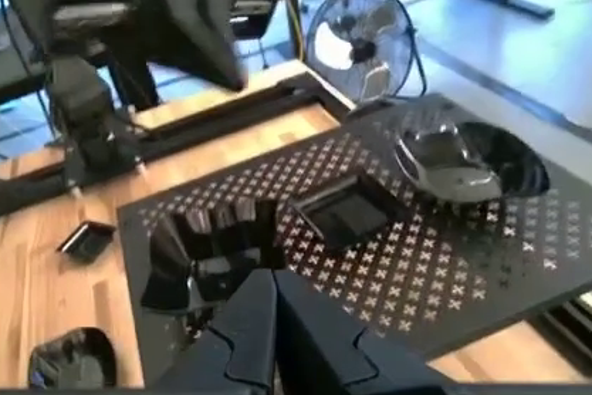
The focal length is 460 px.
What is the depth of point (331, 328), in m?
0.074
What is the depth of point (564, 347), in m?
0.384
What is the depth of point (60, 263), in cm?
60.4
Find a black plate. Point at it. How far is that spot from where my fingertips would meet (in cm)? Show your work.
Where the fingertips would meet: at (280, 286), depth ≈ 10.9 cm
Black plate: at (347, 208), depth ≈ 34.0 cm
Forward = object depth - fingertip depth = 34.0 - 10.9 = 23.1 cm
Right of the fingertips ≈ 7.2 cm
Down from the fingertips ≈ -1.9 cm
Straight-line distance = sqrt(forward^2 + right^2 + down^2) = sqrt(23.1^2 + 7.2^2 + (-1.9)^2) = 24.3 cm
